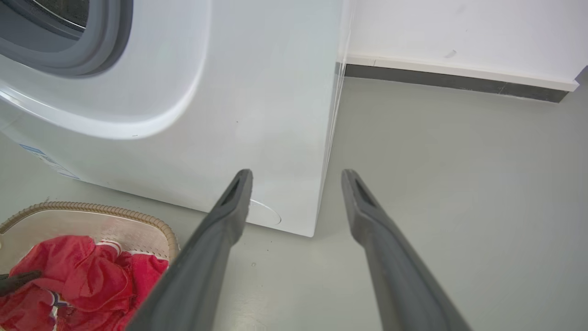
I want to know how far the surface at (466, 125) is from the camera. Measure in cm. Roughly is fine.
62 cm
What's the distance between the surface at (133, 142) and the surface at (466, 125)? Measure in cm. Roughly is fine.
77 cm
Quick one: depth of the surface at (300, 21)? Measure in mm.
131 mm
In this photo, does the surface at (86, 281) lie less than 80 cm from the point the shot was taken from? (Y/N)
Y
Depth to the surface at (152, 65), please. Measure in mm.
209 mm
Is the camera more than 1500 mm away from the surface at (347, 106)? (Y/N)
N
